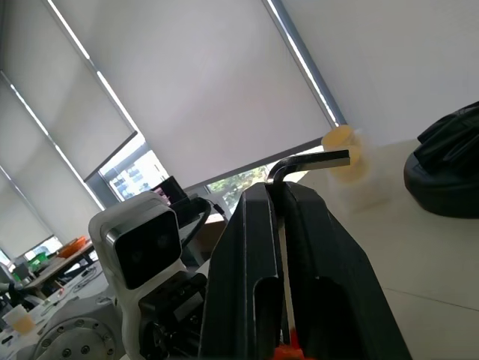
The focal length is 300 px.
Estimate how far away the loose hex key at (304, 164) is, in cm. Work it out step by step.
True span ≈ 2.8 cm
Edges: (269, 173), (349, 153)
Span in pixels = √((349 - 269)² + (173 - 153)²) = 82 px
Depth = focal length × true span / span in pixels = 300 × 2.8 / 82 = 10.2 cm
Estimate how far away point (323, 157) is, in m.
0.099
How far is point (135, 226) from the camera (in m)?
0.168
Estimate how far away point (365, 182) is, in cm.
51.1
